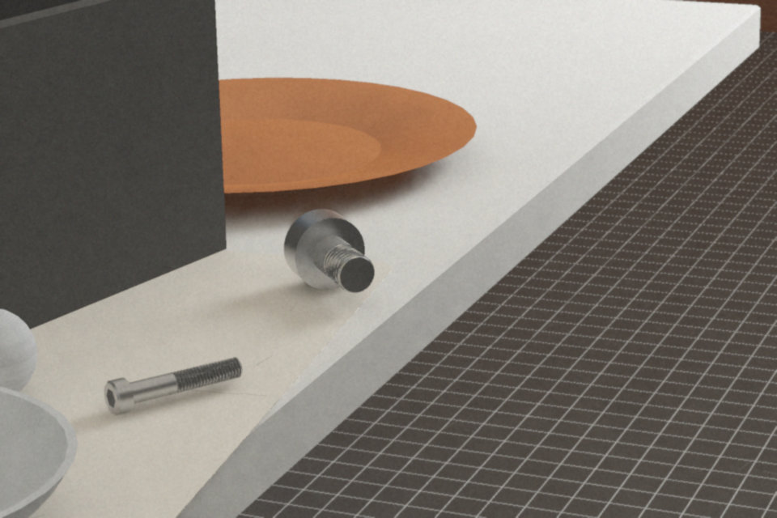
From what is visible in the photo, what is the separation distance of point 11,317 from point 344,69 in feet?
1.72

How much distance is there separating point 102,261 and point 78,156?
0.05m

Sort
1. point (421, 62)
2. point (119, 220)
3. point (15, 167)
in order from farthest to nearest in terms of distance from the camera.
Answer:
point (421, 62) → point (119, 220) → point (15, 167)

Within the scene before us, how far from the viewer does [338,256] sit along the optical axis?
0.85 metres

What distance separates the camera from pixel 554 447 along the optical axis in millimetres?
2276

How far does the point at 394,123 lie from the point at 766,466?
4.012 ft

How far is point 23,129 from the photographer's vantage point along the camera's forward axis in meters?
0.81

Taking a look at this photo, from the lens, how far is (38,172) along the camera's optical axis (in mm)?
824

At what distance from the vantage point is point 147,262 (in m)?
0.89

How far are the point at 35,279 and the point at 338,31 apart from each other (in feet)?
1.81

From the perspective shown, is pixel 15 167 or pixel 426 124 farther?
pixel 426 124

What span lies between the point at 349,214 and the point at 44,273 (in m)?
0.18

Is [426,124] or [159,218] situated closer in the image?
[159,218]

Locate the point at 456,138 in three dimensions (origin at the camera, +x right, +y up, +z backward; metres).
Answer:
(0.033, 0.058, -1.041)

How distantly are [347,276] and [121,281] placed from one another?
99 mm

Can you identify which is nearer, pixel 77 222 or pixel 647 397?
pixel 77 222

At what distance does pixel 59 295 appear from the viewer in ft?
2.77

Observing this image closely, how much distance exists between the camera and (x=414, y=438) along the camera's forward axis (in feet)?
7.57

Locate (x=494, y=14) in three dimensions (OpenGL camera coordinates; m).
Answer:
(0.069, 0.159, -1.391)

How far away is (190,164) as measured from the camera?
89.8 cm

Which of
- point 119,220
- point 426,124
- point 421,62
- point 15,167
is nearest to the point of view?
point 15,167

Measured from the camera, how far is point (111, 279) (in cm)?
86.9

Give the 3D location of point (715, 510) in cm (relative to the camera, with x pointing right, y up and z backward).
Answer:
(32.4, -24.9, -211.9)
